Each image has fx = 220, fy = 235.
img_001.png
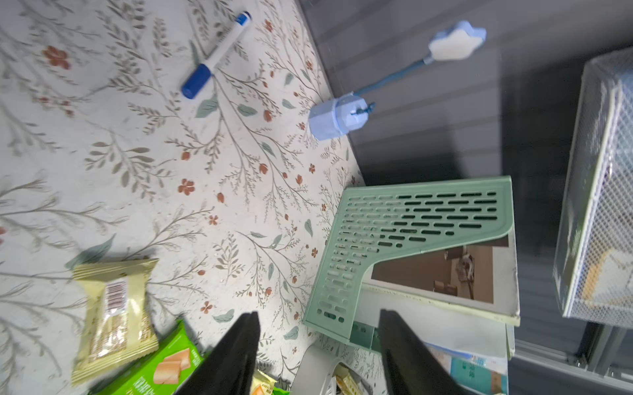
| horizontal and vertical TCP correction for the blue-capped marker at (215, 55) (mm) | 114 left, 110 up |
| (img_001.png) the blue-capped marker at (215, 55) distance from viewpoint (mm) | 252 |
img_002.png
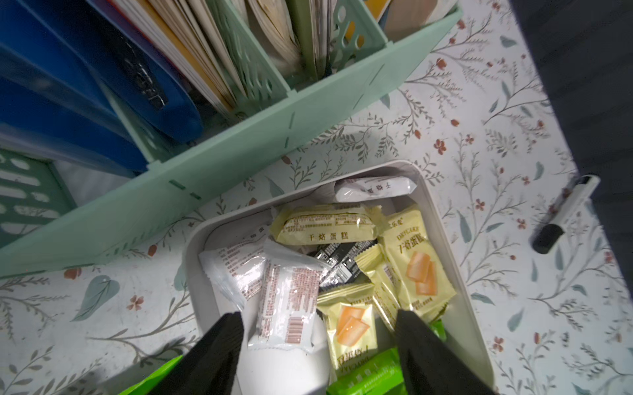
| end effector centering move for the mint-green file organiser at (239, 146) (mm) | 46 left, 53 up |
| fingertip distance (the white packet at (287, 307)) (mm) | 86 |
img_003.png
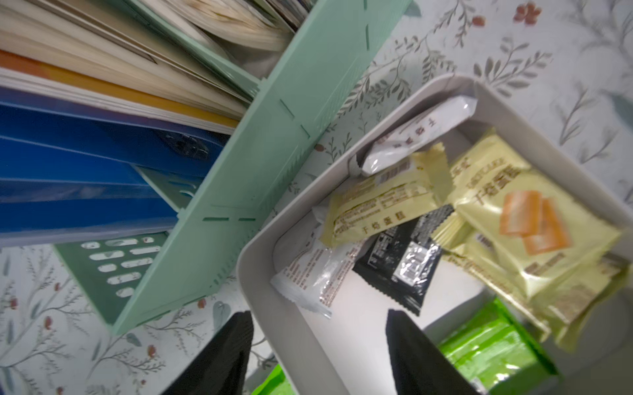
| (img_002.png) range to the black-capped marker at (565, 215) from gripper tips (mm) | 354 |
